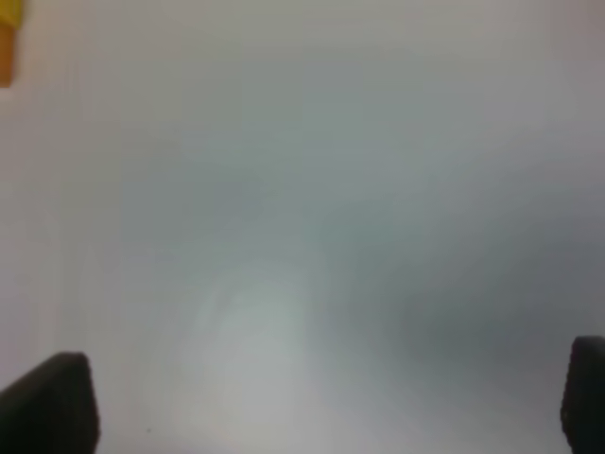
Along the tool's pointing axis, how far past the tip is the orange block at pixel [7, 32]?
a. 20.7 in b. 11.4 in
b.

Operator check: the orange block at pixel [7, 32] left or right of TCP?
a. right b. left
b.

